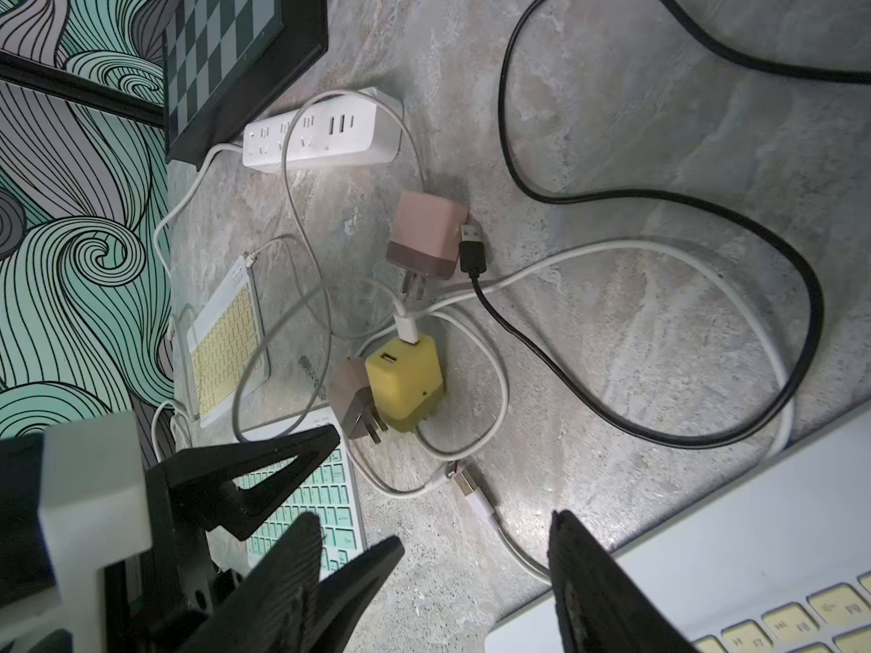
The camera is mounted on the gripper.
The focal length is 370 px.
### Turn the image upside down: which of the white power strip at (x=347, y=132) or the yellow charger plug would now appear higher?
The yellow charger plug

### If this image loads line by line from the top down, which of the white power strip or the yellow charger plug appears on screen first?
The white power strip

